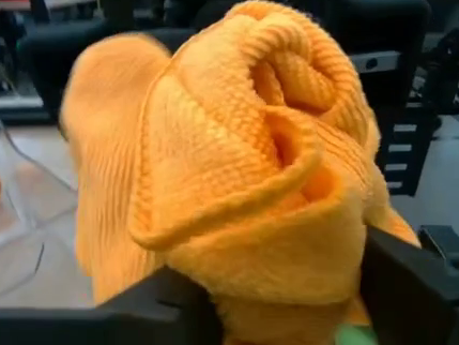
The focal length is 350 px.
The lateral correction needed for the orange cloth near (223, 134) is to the left.
